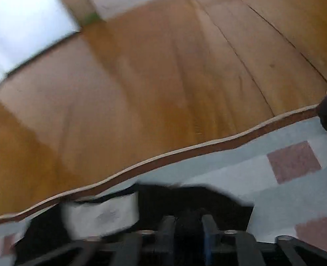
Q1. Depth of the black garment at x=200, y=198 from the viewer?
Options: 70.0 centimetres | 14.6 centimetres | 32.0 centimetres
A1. 32.0 centimetres

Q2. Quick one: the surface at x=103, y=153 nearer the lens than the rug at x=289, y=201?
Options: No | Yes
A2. No

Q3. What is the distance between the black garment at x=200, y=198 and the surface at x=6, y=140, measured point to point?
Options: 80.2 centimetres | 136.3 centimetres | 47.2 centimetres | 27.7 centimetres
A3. 80.2 centimetres

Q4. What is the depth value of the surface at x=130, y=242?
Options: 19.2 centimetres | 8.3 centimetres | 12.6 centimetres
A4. 8.3 centimetres

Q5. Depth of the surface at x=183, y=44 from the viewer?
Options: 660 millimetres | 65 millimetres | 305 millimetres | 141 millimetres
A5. 660 millimetres

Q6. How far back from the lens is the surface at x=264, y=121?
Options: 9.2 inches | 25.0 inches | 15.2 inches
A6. 15.2 inches

